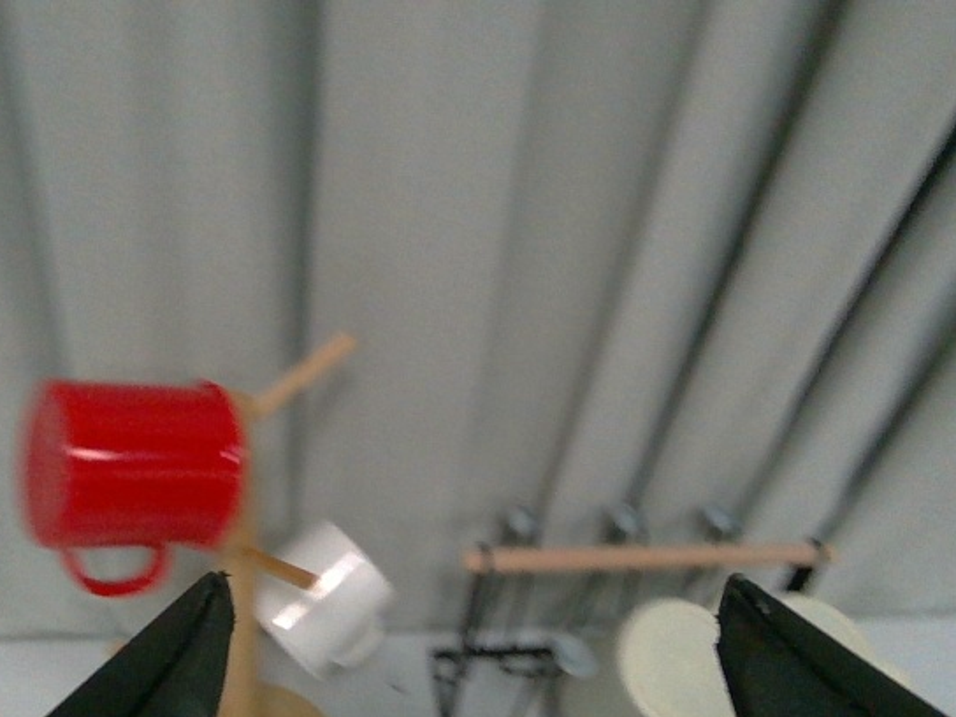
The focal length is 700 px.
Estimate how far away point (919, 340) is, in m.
0.405
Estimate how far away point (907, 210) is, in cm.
36.0
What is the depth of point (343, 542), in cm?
39.0
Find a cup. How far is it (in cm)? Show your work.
Location: (129, 464)
Edge pixels: (23, 489), (241, 489)
Span in the image = 241 − 23 = 218 px
Real span ≈ 8.4 cm
Depth = focal length × real span / span in the image = 700 × 8.4 / 218 = 27.0 cm
